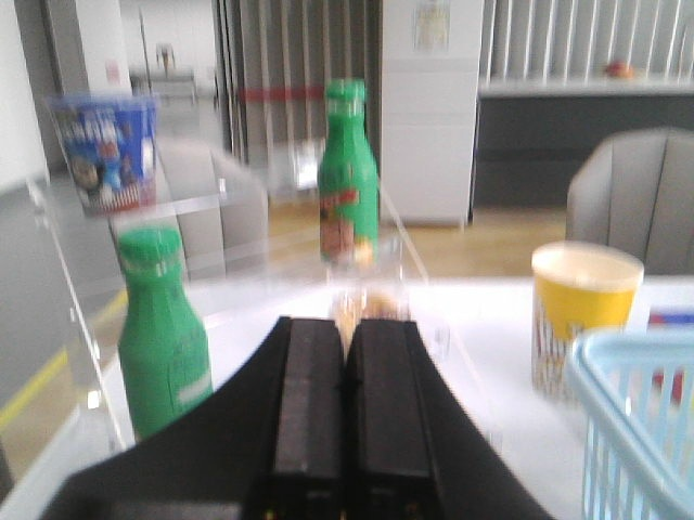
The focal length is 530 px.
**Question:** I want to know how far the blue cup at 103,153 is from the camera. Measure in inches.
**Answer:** 18.5 in

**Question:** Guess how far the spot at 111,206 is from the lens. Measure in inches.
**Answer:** 19.2 in

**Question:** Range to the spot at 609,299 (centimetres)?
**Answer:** 58.8 cm

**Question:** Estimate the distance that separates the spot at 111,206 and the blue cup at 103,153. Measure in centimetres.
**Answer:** 4.9 cm

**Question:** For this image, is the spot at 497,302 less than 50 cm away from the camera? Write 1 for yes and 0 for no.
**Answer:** 0

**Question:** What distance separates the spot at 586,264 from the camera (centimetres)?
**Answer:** 66.0 cm

